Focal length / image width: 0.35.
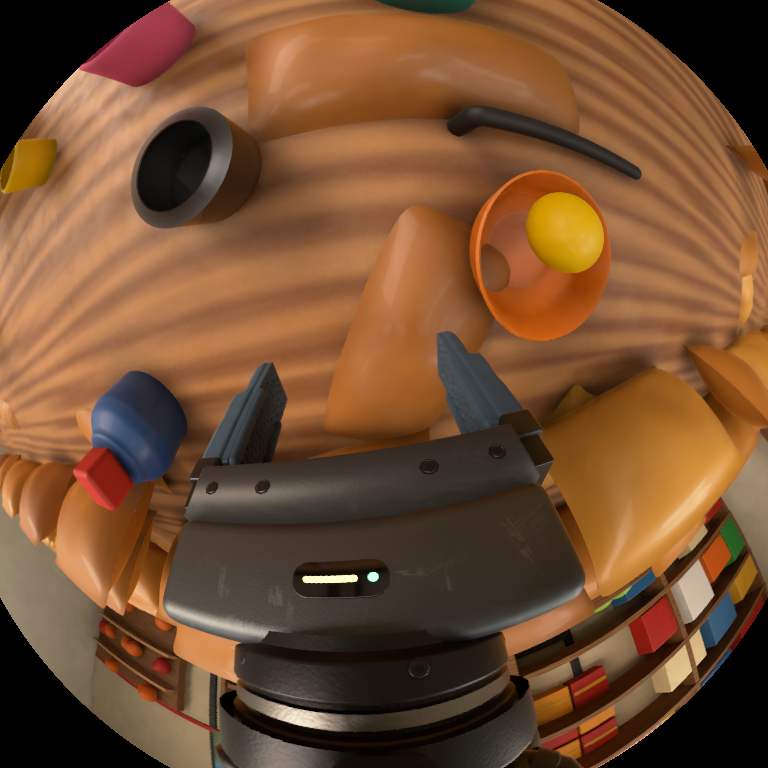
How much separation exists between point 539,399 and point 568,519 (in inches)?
14.03

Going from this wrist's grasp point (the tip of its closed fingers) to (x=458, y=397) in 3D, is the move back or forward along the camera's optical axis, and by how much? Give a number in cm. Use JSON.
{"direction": "back", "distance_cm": 3.4}

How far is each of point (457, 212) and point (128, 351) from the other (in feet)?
1.104

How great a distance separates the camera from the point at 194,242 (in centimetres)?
14.8

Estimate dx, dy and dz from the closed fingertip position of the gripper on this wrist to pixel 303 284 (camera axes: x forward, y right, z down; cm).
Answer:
(2.9, -4.4, -6.4)

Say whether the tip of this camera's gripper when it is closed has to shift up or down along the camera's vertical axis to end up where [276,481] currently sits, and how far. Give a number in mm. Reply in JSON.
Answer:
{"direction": "down", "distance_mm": 35}

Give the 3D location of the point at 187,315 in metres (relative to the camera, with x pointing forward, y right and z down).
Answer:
(0.180, -0.169, -0.059)

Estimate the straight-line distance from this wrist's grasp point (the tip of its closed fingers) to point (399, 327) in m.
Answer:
0.050

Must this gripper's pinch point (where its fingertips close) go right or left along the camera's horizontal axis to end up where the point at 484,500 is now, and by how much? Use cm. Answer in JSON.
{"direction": "right", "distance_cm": 3.7}

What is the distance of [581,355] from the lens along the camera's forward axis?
0.782ft

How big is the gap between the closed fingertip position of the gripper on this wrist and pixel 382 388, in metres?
0.061

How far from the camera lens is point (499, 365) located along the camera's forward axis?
0.236 m

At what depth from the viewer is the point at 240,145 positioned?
91 mm

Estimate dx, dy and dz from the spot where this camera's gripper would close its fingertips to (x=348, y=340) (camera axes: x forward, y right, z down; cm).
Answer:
(5.6, -1.2, -2.5)

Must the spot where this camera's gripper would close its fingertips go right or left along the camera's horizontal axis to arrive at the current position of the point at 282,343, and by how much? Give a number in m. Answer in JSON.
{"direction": "left", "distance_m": 0.068}

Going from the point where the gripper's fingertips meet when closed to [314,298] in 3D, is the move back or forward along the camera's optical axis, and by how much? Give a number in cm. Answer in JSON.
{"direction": "forward", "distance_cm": 3.6}

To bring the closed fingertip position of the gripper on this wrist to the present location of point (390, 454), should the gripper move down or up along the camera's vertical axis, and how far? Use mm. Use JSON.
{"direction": "down", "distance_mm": 28}

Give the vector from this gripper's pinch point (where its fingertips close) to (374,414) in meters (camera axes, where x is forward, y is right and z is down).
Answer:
(0.071, 0.008, 0.036)

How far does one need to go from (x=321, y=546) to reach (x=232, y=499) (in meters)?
0.030

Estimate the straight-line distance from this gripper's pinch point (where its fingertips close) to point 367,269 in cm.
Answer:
7.9
